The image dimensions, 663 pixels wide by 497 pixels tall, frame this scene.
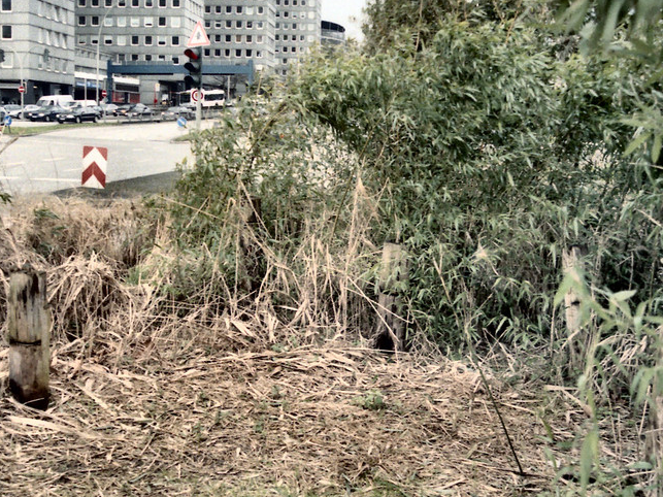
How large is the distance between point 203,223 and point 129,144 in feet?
64.8

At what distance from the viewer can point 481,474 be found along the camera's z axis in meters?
2.86

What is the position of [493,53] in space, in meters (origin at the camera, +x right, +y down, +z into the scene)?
(0.91, -1.10, 4.20)

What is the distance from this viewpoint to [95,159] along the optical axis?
8.03m

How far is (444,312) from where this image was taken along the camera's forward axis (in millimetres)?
4365

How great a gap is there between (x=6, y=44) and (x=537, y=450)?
39113 mm

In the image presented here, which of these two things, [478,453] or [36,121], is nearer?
[478,453]

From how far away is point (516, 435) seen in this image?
322cm

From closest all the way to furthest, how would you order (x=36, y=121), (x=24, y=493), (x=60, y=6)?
(x=24, y=493) → (x=60, y=6) → (x=36, y=121)

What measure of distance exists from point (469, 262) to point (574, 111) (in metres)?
1.06

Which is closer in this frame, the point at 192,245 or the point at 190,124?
the point at 192,245

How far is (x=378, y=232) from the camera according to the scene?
15.0ft

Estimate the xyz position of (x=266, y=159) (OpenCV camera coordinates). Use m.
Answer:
(-0.41, -0.57, 4.72)

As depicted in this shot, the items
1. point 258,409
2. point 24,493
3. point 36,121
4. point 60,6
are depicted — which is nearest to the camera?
point 24,493

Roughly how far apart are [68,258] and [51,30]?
34.8 metres

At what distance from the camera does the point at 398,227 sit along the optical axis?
434cm

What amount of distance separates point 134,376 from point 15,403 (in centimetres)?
56

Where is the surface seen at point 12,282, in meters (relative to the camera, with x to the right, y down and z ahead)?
(-1.33, 0.14, 3.09)

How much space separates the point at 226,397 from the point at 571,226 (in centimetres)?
197

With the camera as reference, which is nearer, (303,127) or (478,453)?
(478,453)

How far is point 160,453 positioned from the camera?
2926 millimetres

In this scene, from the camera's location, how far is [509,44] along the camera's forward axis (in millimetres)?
4366

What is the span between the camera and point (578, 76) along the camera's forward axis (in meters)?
4.22
